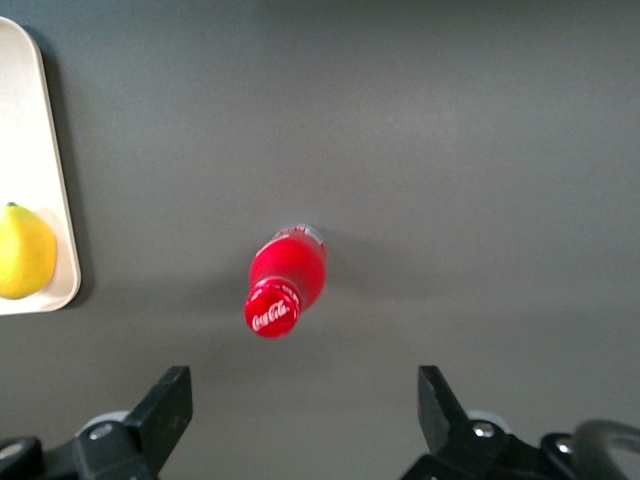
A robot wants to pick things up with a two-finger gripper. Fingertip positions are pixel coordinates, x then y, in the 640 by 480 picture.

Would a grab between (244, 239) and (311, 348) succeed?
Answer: Yes

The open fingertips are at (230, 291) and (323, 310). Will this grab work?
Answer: Yes

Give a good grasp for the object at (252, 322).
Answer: [[241, 264], [323, 303]]

